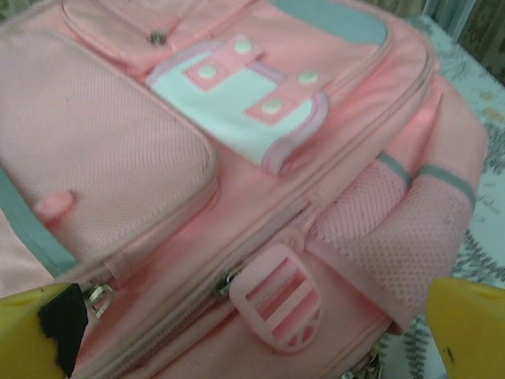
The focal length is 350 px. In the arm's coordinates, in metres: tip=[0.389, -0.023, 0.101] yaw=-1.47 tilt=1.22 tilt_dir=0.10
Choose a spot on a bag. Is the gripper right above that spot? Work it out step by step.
Bag: pixel (142, 129)
Going straight down, the gripper lands at: (254, 360)
Error right in the image ≈ -0.062 m
Error up in the image ≈ 0.113 m
Image right, in the arm's axes = (cos(yaw), sin(yaw)) = (cos(-1.47), sin(-1.47)) = (0.101, -0.995)
Image up, in the arm's axes = (-sin(yaw), cos(yaw)) = (0.995, 0.101)
Move = error right × image right + error up × image up = -0.062 × (0.101, -0.995) + 0.113 × (0.995, 0.101) = (0.106, 0.073) m
Goal = tip + move = (0.389, -0.023) + (0.106, 0.073) = (0.495, 0.050) m
Length of the move = √(0.106² + 0.073²) = 0.129 m
Lined up (within 0.02 m)? 0.129 ≥ 0.02, so no
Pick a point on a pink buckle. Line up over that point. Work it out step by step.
Pink buckle: pixel (277, 297)
Going straight down, the gripper lands at: (254, 360)
Error right in the image ≈ 0.010 m
Error up in the image ≈ 0.021 m
Image right, in the arm's axes = (cos(yaw), sin(yaw)) = (cos(-1.47), sin(-1.47)) = (0.101, -0.995)
Image up, in the arm's axes = (-sin(yaw), cos(yaw)) = (0.995, 0.101)
Move = error right × image right + error up × image up = 0.010 × (0.101, -0.995) + 0.021 × (0.995, 0.101) = (0.022, -0.008) m
Goal = tip + move = (0.389, -0.023) + (0.022, -0.008) = (0.411, -0.031) m
Length of the move = √(0.022² + (-0.008)²) = 0.023 m
Lined up before the move (within 0.02 m)? 0.023 ≥ 0.02, so no
